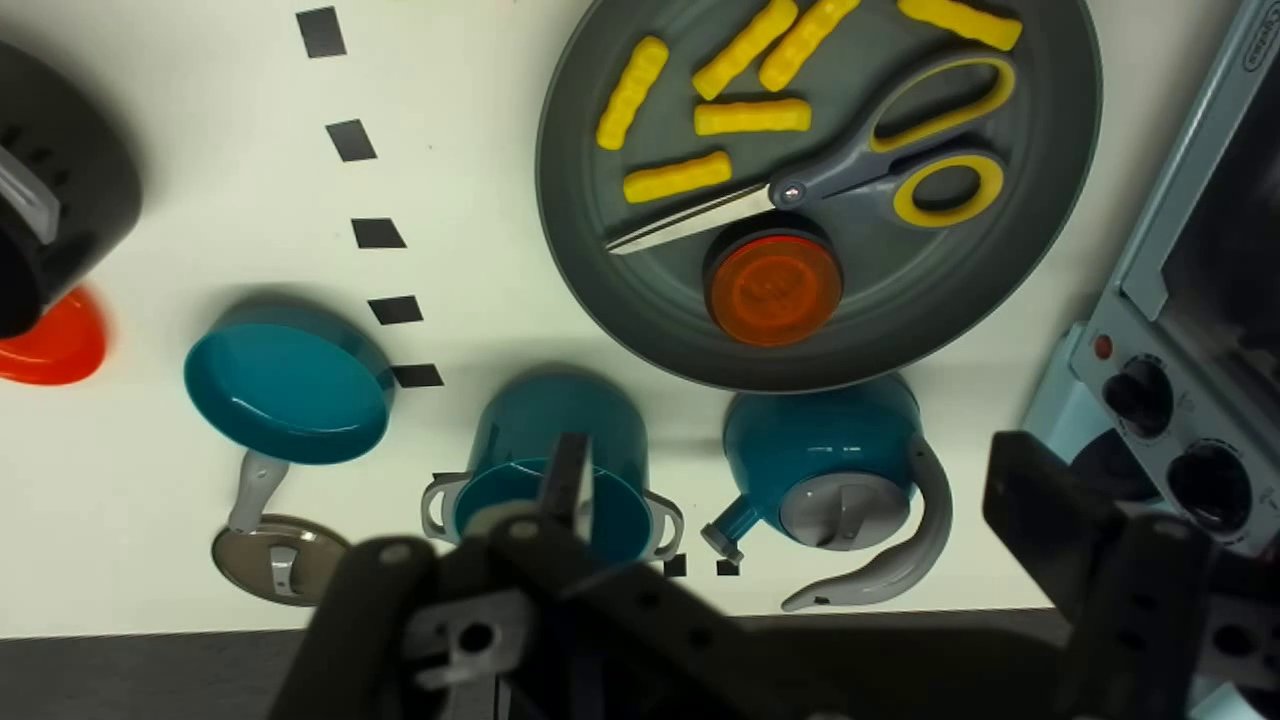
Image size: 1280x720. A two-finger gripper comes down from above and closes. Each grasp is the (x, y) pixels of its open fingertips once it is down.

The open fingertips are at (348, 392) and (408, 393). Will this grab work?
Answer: Yes

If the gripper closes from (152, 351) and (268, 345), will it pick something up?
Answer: No

